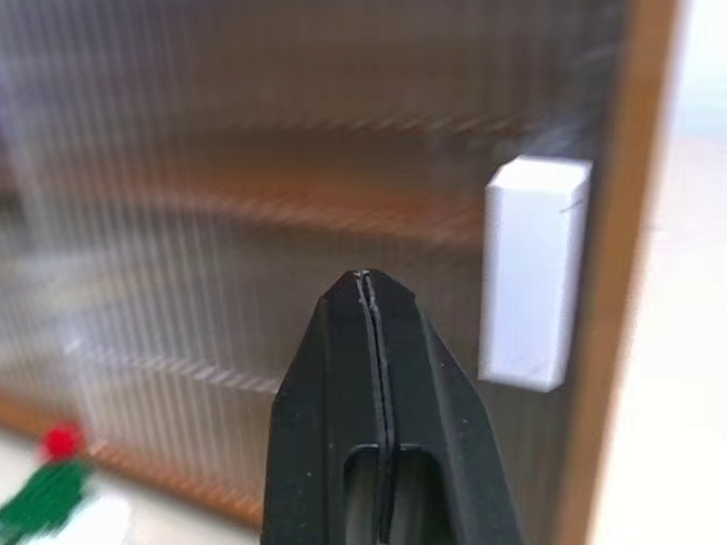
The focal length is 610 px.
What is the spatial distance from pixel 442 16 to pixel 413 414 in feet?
0.383

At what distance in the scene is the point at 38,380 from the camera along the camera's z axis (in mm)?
284

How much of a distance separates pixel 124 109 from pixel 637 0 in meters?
0.157

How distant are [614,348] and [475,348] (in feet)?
0.120

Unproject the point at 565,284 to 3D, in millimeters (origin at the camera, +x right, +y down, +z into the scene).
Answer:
(52, 3, 160)

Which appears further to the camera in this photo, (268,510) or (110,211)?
(110,211)

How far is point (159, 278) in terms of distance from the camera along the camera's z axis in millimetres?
226

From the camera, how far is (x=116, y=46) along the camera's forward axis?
0.628 ft

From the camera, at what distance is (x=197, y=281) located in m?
0.221

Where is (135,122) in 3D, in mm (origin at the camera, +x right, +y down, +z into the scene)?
(-79, -52, 202)

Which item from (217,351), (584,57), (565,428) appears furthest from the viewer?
(217,351)

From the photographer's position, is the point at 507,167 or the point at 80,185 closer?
the point at 507,167

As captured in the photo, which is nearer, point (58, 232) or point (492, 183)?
point (492, 183)

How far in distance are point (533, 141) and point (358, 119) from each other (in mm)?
49

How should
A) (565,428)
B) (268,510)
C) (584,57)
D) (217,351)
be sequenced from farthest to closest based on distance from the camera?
(217,351), (565,428), (584,57), (268,510)

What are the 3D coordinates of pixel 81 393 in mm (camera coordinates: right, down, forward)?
(-131, 56, 272)

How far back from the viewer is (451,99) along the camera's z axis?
161 mm

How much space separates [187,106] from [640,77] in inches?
5.20

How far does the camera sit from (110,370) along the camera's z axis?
0.845 feet

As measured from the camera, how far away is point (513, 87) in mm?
153

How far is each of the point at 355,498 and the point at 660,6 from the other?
0.123 meters

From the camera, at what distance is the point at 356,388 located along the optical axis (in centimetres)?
7.6

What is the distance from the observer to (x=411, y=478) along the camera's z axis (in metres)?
0.071
